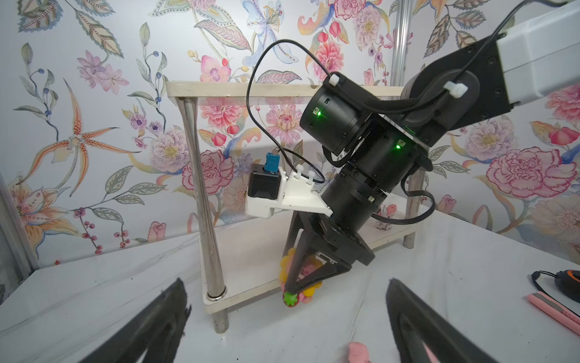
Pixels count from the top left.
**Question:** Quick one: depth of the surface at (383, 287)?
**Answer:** about 40.2 centimetres

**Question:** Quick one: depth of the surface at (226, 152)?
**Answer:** about 65.7 centimetres

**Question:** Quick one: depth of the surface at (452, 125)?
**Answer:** about 17.7 centimetres

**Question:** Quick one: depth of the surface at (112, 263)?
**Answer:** about 49.1 centimetres

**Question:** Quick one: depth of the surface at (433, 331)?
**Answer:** about 6.6 centimetres

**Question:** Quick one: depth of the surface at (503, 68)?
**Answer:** about 16.1 centimetres

